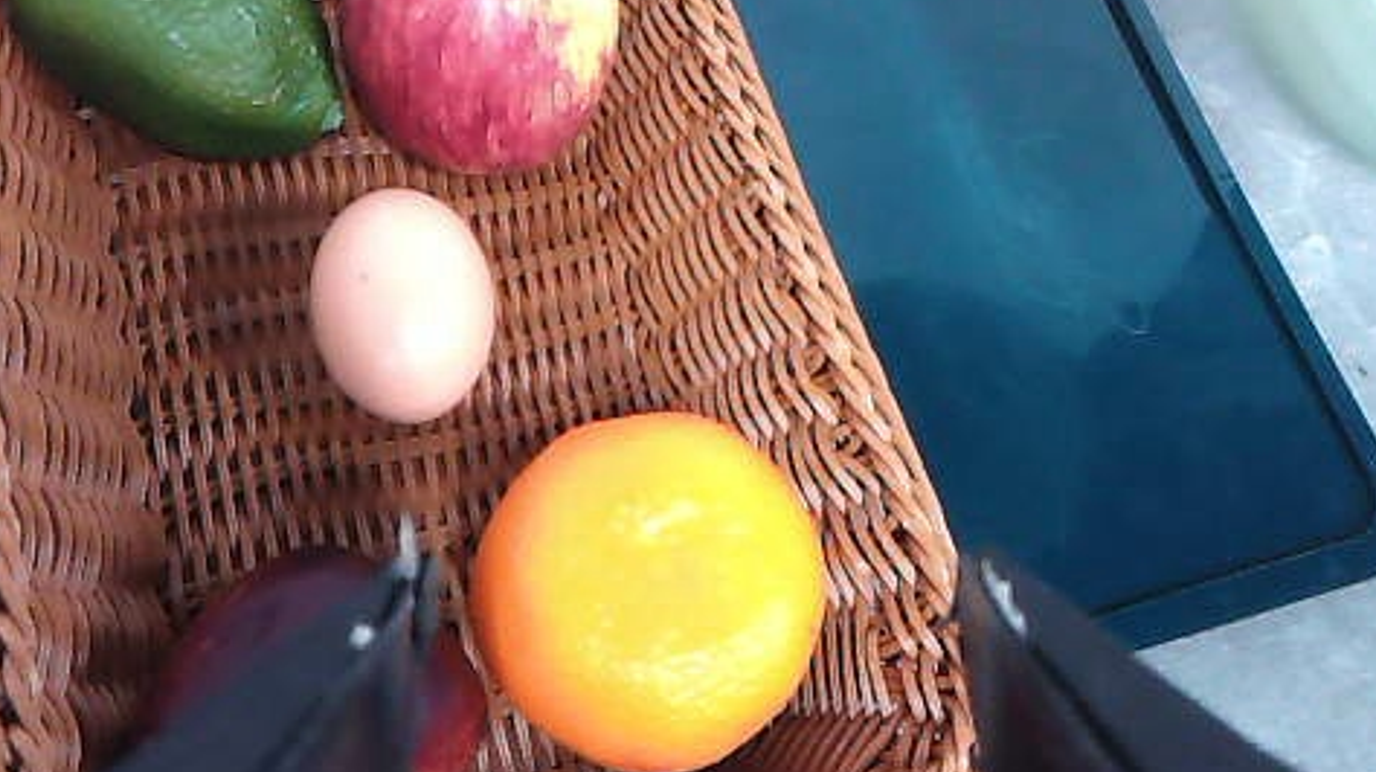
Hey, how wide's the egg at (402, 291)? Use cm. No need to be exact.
4 cm.
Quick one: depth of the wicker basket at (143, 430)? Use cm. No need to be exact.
32 cm.
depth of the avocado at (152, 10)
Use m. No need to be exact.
0.31 m.
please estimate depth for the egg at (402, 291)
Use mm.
305 mm.
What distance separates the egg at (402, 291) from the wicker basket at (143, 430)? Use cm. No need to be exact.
7 cm.
